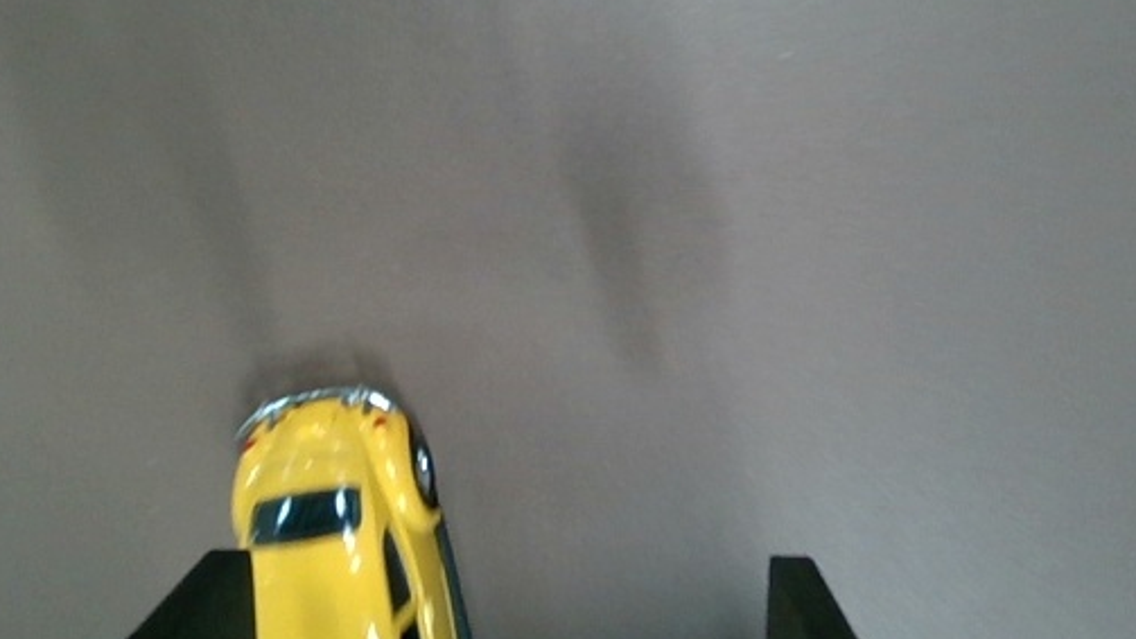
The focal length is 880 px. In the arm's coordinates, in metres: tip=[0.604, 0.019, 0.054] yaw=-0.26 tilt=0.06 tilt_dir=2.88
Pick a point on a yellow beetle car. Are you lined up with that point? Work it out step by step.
Yellow beetle car: pixel (351, 604)
Going straight down, the gripper lands at: (545, 465)
Gap right in the image ≈ -0.041 m
Gap up in the image ≈ -0.018 m
Image right, in the arm's axes = (cos(yaw), sin(yaw)) = (cos(-0.26), sin(-0.26)) = (0.966, -0.257)
Image up, in the arm's axes = (-sin(yaw), cos(yaw)) = (0.257, 0.966)
Move = gap right * image right + gap up * image up = -0.041 * (0.966, -0.257) + (-0.018) * (0.257, 0.966) = (-0.044, -0.007) m
Goal = tip + move = (0.604, 0.019) + (-0.044, -0.007) = (0.560, 0.012) m
Distance to move = sqrt((-0.044)^2 + (-0.007)^2) = 0.045 m
Lined up (within 0.02 m)? 0.045 >= 0.02, so no
